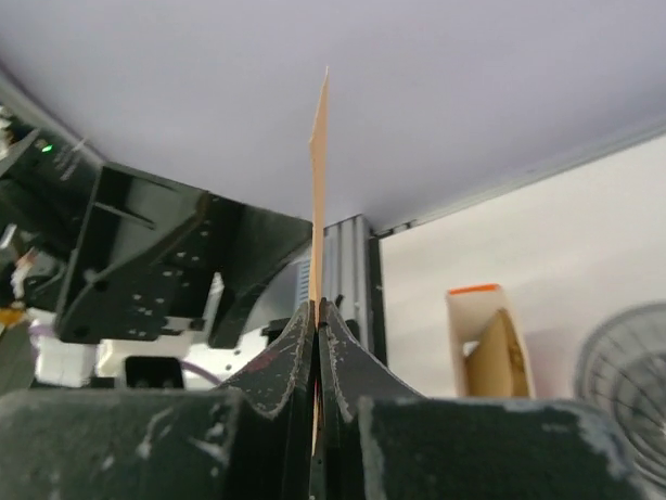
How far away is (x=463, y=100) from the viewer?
583 millimetres

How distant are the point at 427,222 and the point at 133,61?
472 mm

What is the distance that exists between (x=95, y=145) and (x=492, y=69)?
59.1 cm

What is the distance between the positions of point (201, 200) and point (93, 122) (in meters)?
0.542

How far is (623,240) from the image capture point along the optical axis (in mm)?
486

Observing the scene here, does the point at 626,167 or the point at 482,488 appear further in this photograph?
the point at 626,167

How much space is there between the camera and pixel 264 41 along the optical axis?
53.0 cm

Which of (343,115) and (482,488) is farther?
(343,115)

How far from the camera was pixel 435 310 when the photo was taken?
56.7 centimetres

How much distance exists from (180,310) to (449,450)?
0.263 meters

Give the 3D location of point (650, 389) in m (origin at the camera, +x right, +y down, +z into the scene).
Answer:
(0.199, 0.088, 0.264)

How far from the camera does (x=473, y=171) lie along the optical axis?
2.207 feet

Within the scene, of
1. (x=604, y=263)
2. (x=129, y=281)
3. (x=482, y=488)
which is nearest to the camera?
(x=482, y=488)

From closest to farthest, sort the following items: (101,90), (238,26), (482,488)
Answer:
(482,488), (238,26), (101,90)

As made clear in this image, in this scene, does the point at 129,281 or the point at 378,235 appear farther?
the point at 378,235

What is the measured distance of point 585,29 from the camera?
0.510 m

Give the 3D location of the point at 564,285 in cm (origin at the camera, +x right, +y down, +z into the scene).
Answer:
(26.9, 4.2, 49.3)

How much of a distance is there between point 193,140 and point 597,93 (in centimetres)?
57.3

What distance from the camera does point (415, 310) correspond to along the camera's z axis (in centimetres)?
58.4

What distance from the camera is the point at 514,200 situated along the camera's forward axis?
599mm

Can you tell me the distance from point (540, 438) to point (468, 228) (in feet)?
2.006

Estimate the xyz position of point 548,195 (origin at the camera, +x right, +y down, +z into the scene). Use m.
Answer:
(0.291, -0.073, 0.574)

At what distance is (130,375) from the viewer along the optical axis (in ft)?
0.876
